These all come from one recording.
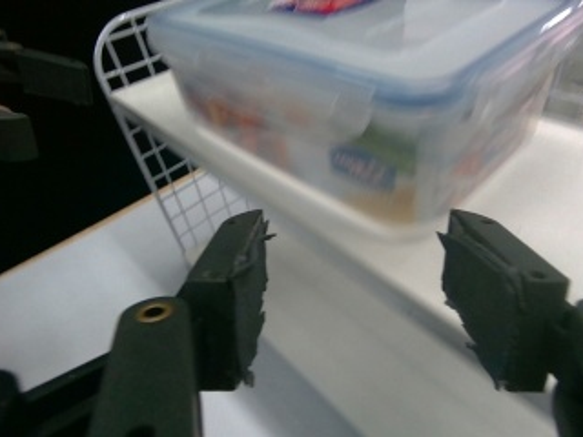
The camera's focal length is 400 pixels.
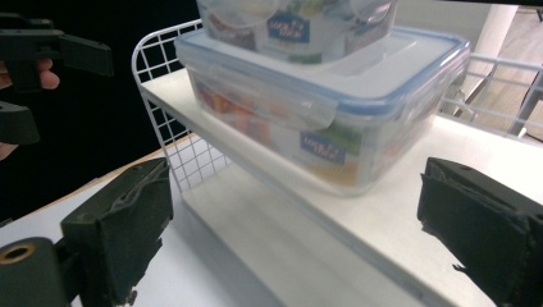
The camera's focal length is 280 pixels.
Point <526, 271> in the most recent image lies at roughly 2 inches from the camera.
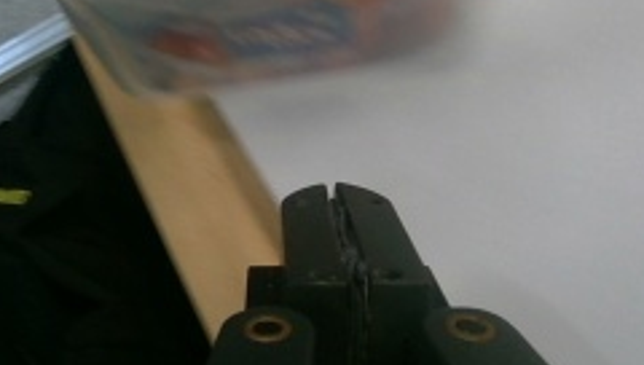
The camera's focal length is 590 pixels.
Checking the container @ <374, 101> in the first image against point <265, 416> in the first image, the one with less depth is the container @ <374, 101> in the first image.
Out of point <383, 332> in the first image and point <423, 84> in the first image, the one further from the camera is point <383, 332> in the first image.
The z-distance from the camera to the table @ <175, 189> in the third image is 7 inches.
